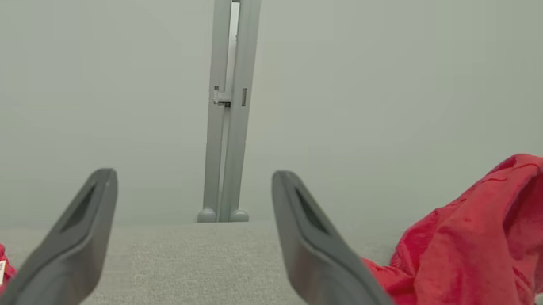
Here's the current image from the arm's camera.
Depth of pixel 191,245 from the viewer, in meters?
Relative to the camera, pixel 191,245 sits at a depth of 0.441 m.
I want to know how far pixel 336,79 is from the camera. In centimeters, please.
In this image, the depth of pixel 336,79 is roughly 82.1 cm.
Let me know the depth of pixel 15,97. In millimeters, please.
In this image, the depth of pixel 15,97 is roughly 628 mm.
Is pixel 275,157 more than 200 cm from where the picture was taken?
Nope
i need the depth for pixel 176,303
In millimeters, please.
From the viewpoint of this photo, pixel 176,303 is 337 mm away.
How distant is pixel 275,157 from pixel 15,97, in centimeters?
The 3D distance between pixel 15,97 and pixel 275,157 comes to 52.1 cm.
